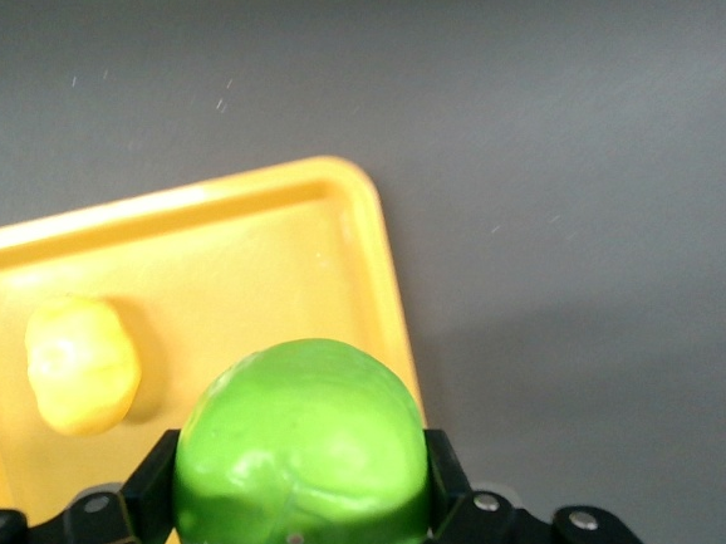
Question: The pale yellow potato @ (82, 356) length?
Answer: ~8.8 centimeters.

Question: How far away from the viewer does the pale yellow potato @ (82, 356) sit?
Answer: ~28.9 centimeters.

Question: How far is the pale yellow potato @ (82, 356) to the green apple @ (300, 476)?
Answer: ~22.1 centimeters.

